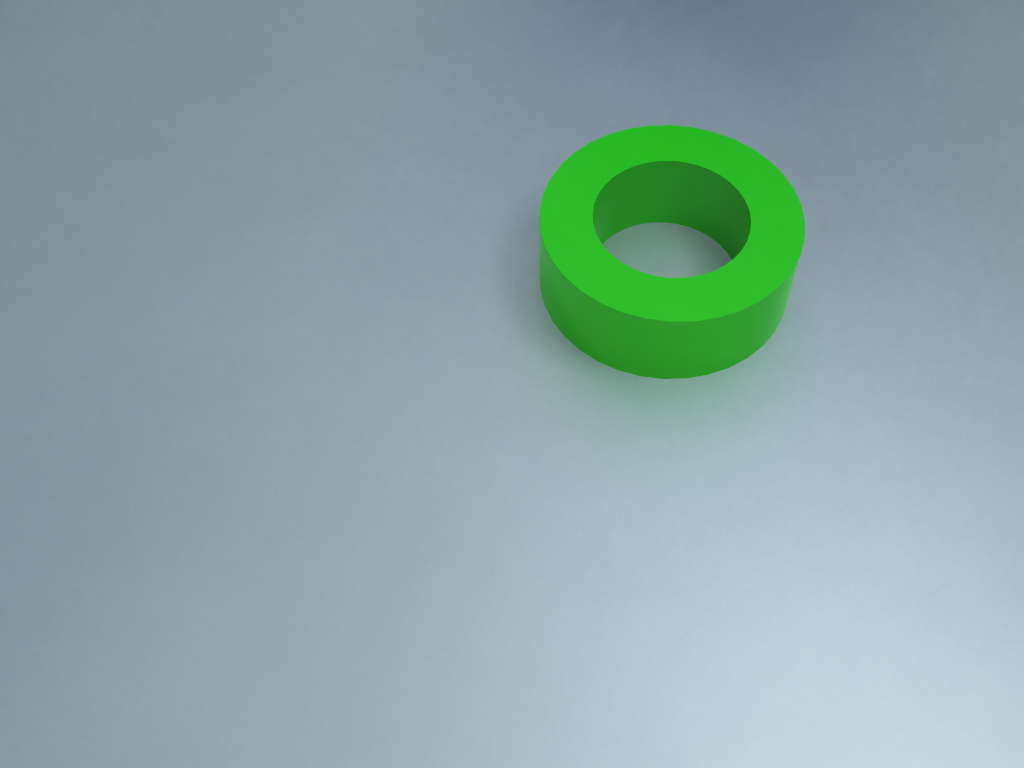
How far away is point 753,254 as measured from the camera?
9.07 inches

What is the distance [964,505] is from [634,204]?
9.2 centimetres

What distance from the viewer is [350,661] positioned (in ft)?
0.67

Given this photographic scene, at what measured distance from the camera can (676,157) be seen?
24.6cm

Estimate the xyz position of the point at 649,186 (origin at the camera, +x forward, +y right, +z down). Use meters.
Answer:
(0.251, 0.030, -0.043)

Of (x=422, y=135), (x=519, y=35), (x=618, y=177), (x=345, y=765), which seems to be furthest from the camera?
(x=519, y=35)

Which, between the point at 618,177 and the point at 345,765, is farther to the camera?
the point at 618,177

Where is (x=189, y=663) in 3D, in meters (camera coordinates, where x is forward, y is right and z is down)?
(0.204, -0.057, 0.049)

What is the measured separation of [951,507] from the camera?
0.719 feet

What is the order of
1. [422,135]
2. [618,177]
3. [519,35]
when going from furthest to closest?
[519,35]
[422,135]
[618,177]

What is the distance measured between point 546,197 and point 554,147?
0.04 meters

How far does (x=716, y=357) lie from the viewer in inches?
9.18

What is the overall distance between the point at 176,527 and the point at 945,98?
20.4cm

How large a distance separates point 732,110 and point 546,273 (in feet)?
0.25

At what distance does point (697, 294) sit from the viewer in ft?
0.74

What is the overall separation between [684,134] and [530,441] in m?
0.08

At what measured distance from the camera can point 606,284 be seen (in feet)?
0.74

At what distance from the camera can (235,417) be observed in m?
0.23

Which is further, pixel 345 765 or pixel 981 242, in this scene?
pixel 981 242

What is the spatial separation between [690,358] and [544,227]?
39mm

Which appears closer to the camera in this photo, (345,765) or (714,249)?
(345,765)

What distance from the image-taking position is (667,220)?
260mm

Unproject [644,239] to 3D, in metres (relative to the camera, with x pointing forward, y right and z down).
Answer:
(0.258, 0.029, -0.032)
